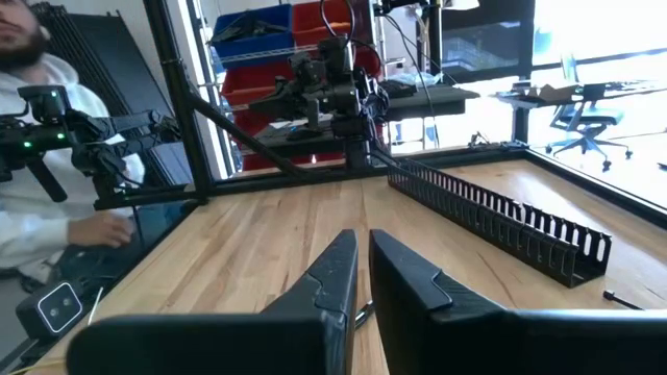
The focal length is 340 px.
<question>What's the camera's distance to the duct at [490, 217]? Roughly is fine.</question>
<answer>0.44 meters</answer>
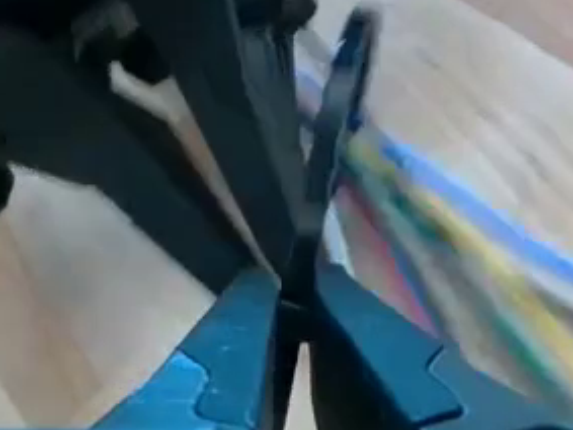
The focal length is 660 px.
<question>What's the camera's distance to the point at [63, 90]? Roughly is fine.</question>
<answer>0.12 meters</answer>
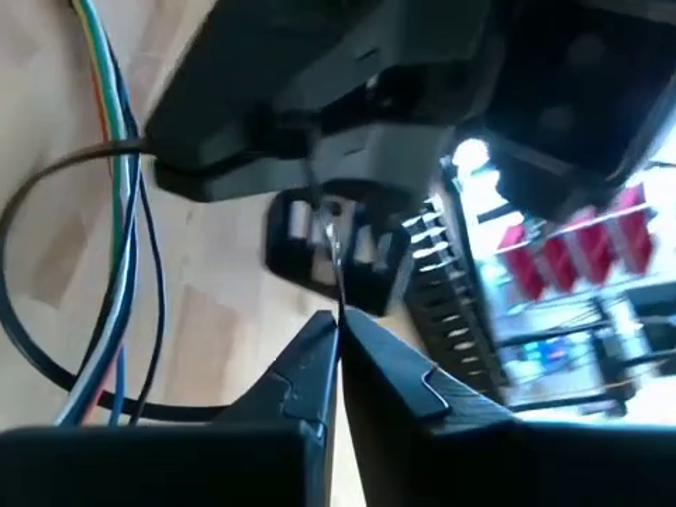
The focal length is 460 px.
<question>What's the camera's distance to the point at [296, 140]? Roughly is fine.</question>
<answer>0.08 meters</answer>
